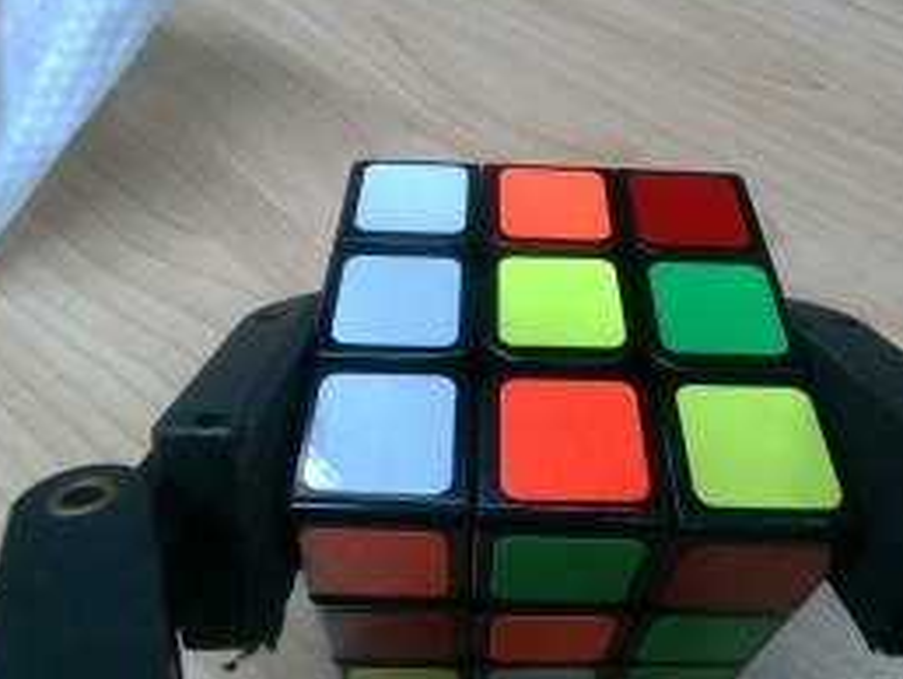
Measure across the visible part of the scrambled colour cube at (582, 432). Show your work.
Physical size: about 4.9 cm
Edges: (306, 432), (824, 432)
Size in the image = 824 - 306 = 518 px
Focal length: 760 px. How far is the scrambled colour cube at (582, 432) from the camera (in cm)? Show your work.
Distance = focal length * physical size / size in the image = 760 * 4.9 / 518 = 7.2 cm
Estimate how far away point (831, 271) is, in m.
0.180
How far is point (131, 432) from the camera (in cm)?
15.1
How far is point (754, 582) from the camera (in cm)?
7.1
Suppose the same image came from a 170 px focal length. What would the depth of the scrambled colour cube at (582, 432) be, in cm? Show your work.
Distance = focal length * physical size / size in the image = 170 * 4.9 / 518 = 1.6 cm
